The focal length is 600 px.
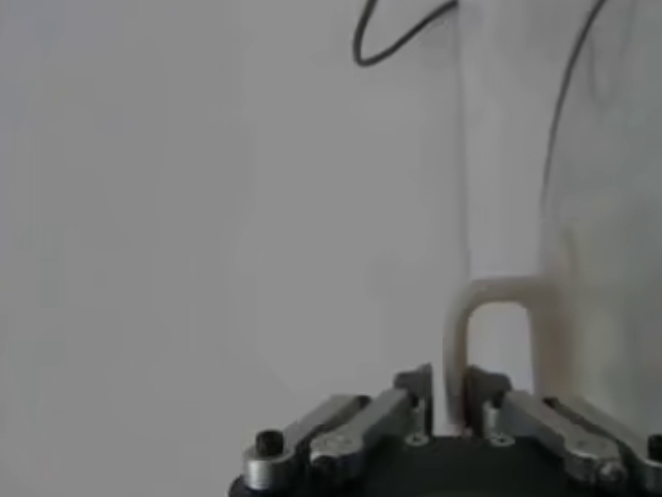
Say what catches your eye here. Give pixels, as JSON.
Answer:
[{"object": "pale white handle", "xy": [456, 349]}]

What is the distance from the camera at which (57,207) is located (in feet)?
1.85

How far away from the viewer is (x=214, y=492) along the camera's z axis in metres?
0.57

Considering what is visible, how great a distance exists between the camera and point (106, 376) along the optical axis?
22.47 inches

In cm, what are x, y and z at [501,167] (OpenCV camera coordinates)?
(12.7, -6.0, 43.1)

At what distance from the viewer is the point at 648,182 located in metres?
0.21

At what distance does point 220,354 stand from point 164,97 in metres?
0.24

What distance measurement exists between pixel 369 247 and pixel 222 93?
197 millimetres

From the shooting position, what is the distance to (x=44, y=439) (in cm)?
57.3

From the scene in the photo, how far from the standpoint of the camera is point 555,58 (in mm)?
310

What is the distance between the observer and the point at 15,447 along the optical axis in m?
0.57

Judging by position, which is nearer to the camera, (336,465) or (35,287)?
(336,465)

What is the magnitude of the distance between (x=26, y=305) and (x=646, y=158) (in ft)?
1.74

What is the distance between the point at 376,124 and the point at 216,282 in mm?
210

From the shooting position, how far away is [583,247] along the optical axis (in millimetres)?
282

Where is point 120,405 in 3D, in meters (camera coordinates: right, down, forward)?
(-0.187, 0.141, 0.571)

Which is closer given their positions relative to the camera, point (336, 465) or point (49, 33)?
point (336, 465)
